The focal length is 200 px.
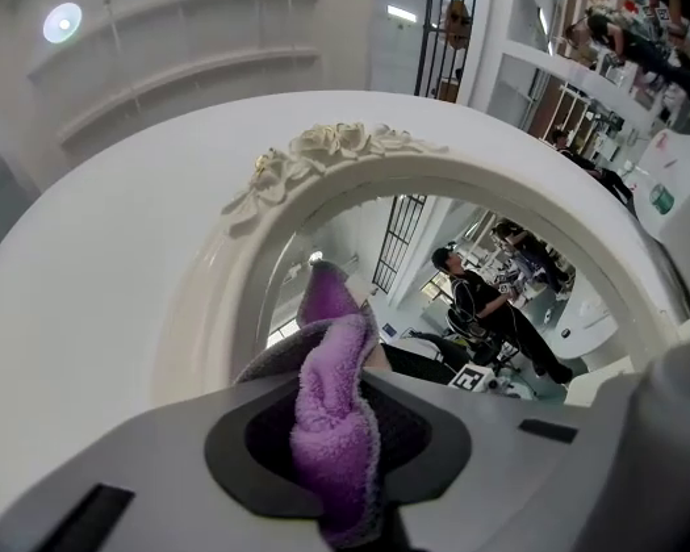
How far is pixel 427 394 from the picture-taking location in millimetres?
74

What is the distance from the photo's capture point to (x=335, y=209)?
224 mm

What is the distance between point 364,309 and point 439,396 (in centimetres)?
5.7

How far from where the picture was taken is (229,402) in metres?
0.064

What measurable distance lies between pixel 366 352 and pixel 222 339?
0.072 metres

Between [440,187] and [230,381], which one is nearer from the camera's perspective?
[230,381]

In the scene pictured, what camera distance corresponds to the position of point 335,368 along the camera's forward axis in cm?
8.2

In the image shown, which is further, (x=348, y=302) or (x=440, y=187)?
(x=440, y=187)

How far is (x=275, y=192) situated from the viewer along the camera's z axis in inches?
5.85

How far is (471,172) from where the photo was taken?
0.783 ft

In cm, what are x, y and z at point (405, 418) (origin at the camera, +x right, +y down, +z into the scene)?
(2.4, 5.5, 6.7)

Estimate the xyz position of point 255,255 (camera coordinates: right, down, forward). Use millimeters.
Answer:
(-57, -13, 119)

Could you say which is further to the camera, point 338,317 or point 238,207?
point 238,207

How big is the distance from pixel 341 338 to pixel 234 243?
0.298ft

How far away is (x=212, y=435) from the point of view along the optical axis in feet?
0.144

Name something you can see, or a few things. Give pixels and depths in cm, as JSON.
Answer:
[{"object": "cloth", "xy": [334, 422], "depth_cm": 7.0}]

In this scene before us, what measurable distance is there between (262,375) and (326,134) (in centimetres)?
23.3

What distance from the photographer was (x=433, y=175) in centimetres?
24.8
